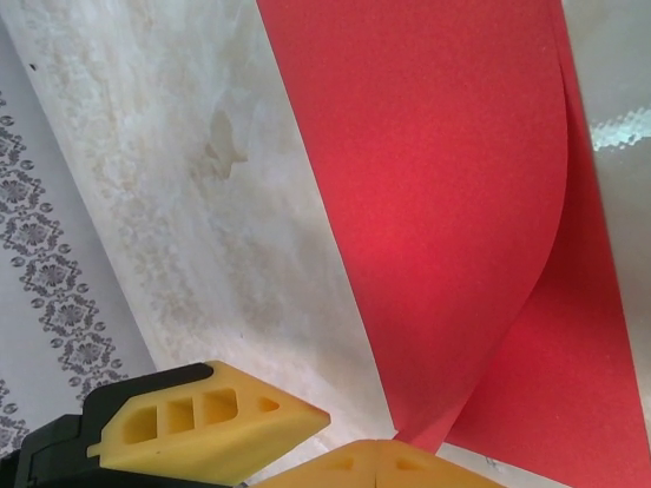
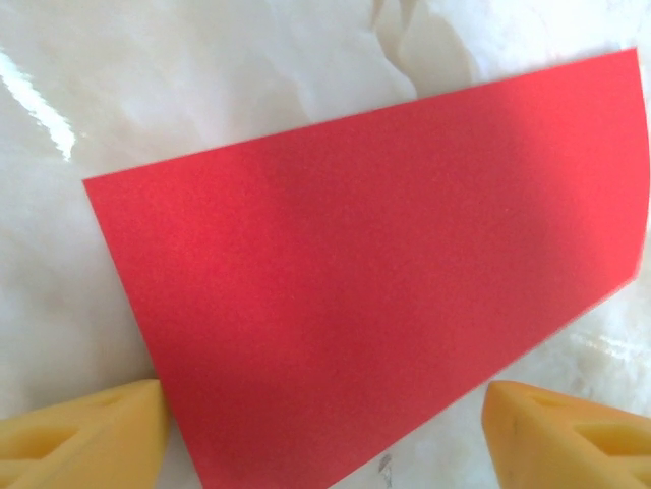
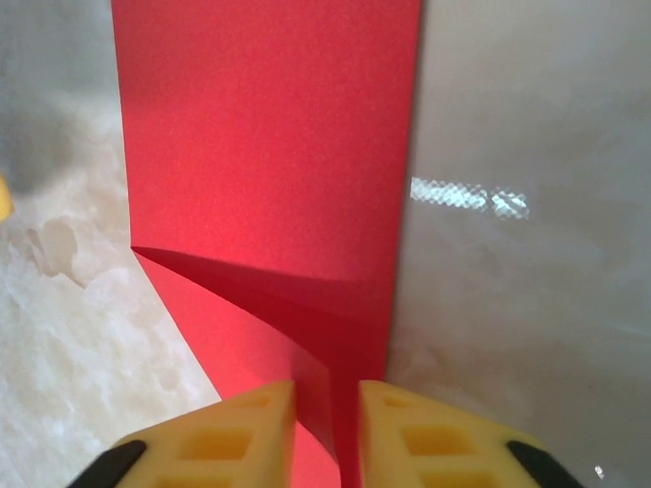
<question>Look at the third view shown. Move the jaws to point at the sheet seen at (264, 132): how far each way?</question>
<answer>2 cm left and 6 cm up</answer>
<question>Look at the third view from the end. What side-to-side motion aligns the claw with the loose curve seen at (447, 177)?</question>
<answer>2 cm right</answer>
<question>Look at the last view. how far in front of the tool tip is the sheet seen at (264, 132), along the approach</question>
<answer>3 cm</answer>
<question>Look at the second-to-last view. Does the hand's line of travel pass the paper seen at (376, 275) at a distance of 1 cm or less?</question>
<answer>no</answer>
